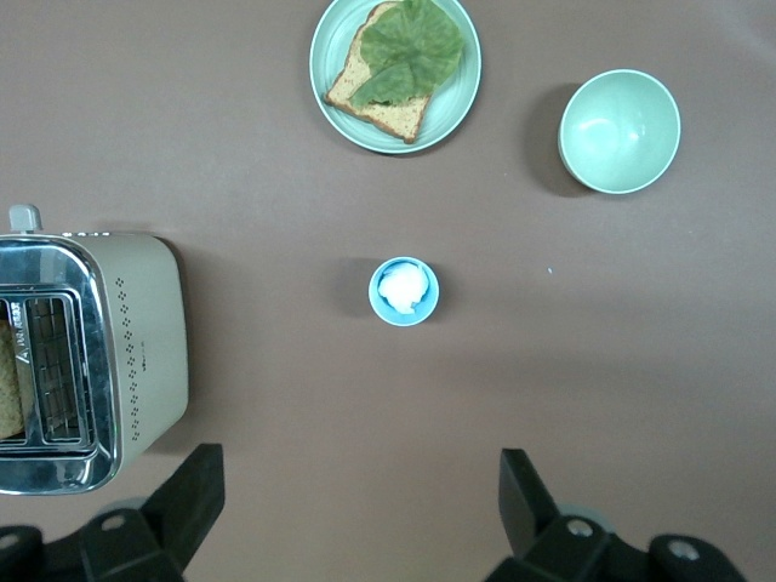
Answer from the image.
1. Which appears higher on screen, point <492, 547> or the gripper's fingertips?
the gripper's fingertips
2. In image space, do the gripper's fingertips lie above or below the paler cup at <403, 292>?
below
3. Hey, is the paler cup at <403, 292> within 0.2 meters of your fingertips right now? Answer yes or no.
no
